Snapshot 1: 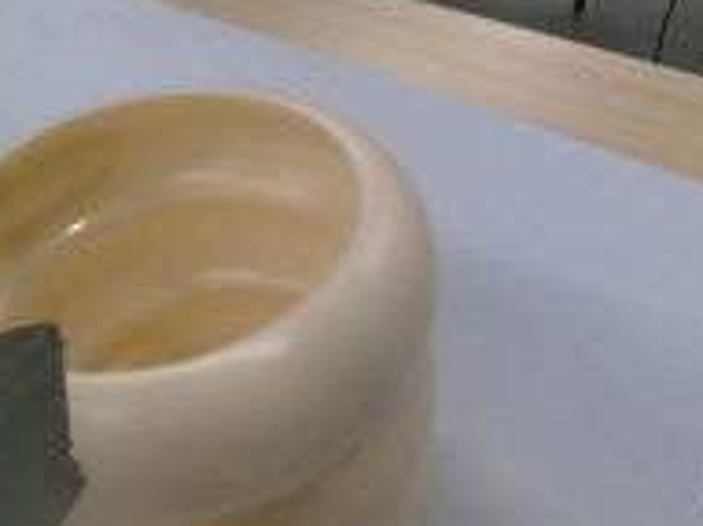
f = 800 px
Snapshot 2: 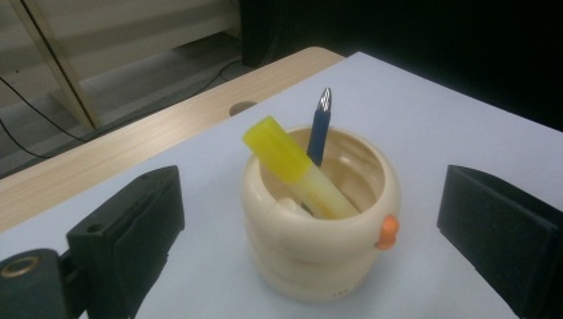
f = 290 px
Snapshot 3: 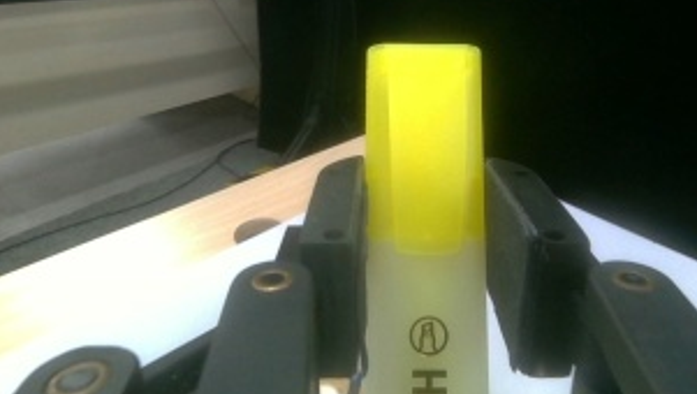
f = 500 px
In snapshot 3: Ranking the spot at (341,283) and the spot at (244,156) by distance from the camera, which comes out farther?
The spot at (244,156)
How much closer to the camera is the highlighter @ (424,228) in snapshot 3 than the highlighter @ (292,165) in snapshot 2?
8.2 centimetres
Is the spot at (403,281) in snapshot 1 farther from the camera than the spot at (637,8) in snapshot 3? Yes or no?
No
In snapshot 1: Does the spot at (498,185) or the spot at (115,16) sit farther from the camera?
The spot at (115,16)
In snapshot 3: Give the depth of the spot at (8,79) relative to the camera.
Approx. 125.0 centimetres
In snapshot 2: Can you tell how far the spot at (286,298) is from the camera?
Approx. 21.9 centimetres
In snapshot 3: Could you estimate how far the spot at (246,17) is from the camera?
Approx. 170.7 centimetres
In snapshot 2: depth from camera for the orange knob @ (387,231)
Approx. 15.9 centimetres
